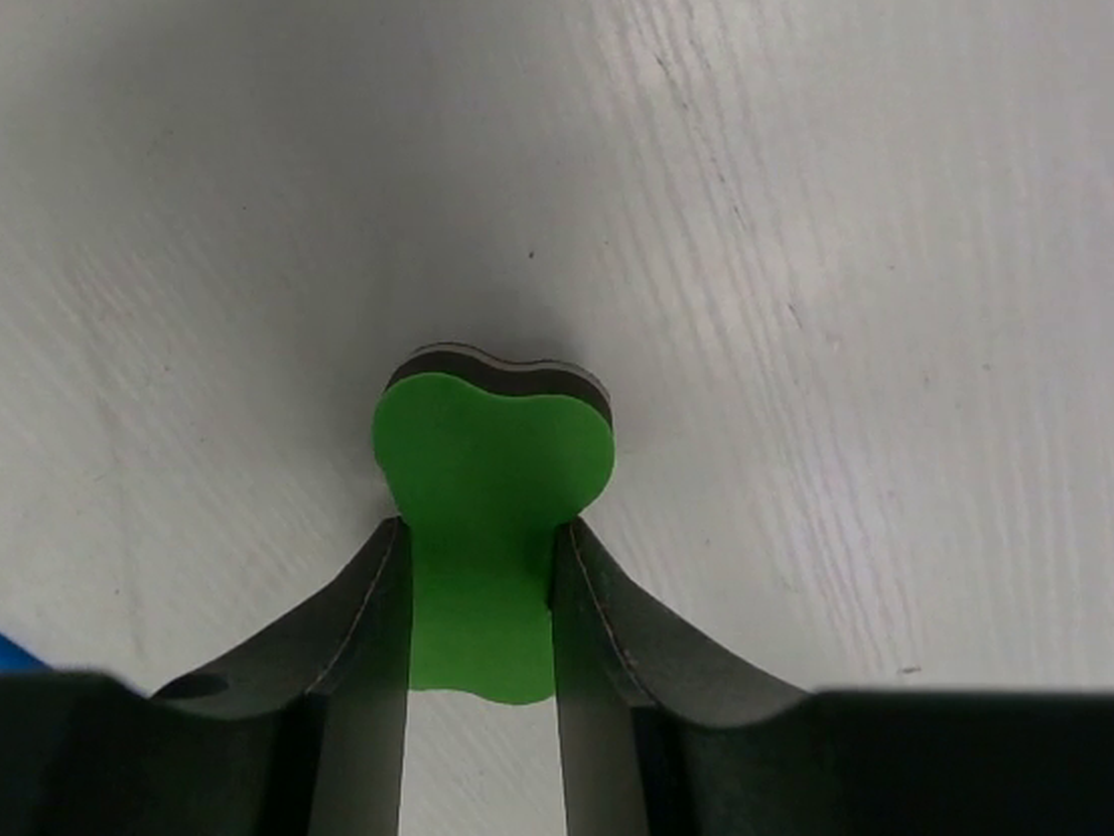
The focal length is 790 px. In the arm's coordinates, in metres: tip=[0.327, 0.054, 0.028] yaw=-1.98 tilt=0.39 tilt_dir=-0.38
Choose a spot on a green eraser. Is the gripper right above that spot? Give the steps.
Green eraser: pixel (494, 450)
Where the gripper would land: (482, 538)
Offset right in the image ≈ 0.002 m
Offset up in the image ≈ 0.021 m
Image right, in the arm's axes = (cos(yaw), sin(yaw)) = (cos(-1.98), sin(-1.98)) = (-0.398, -0.917)
Image up, in the arm's axes = (-sin(yaw), cos(yaw)) = (0.917, -0.398)
Move = offset right * image right + offset up * image up = 0.002 * (-0.398, -0.917) + 0.021 * (0.917, -0.398) = (0.018, -0.010) m
New position = tip + move = (0.327, 0.054) + (0.018, -0.010) = (0.345, 0.044) m
Length of the move = sqrt(0.018^2 + (-0.010)^2) = 0.021 m
Lined up (within 0.02 m)? 0.021 >= 0.02, so no
